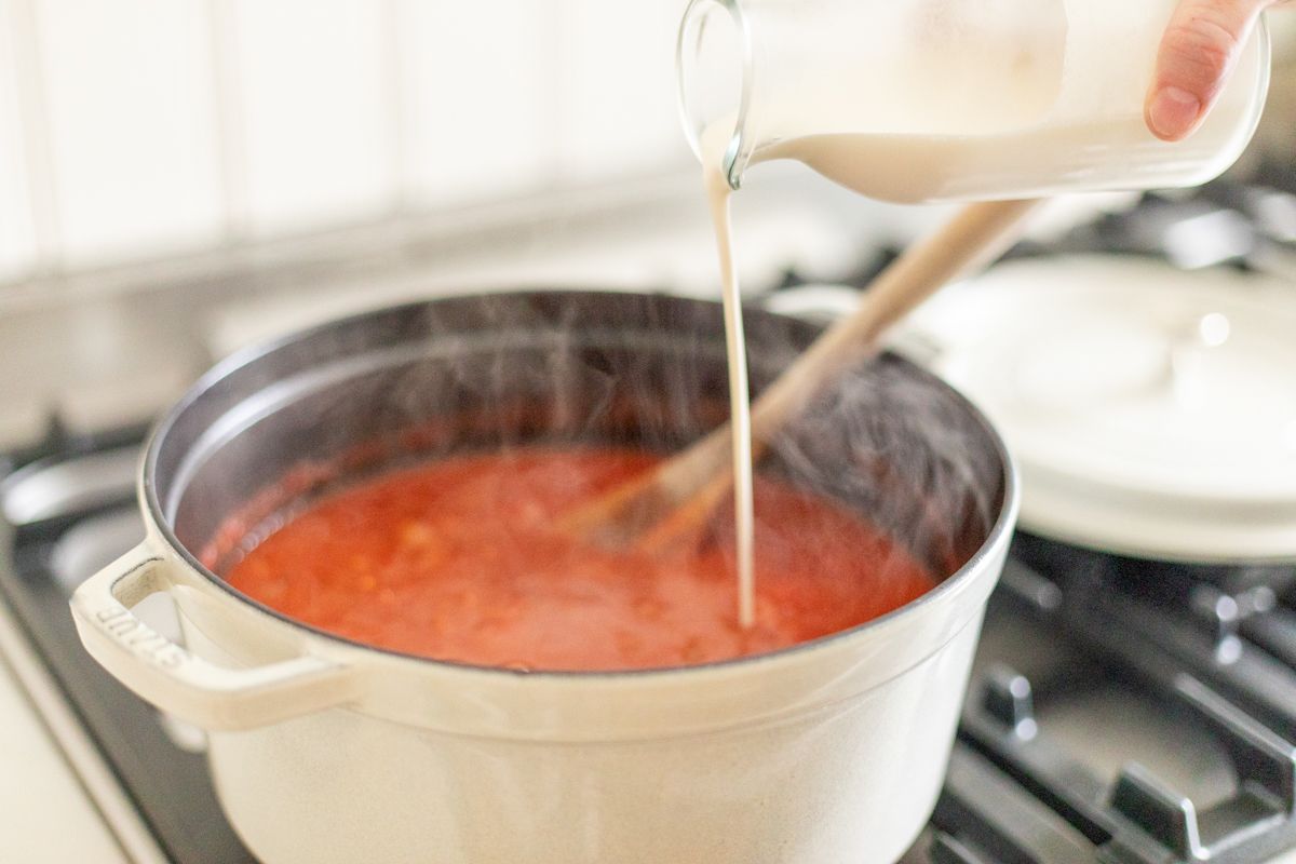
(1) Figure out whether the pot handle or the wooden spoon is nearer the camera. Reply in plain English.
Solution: Should be the pot handle.
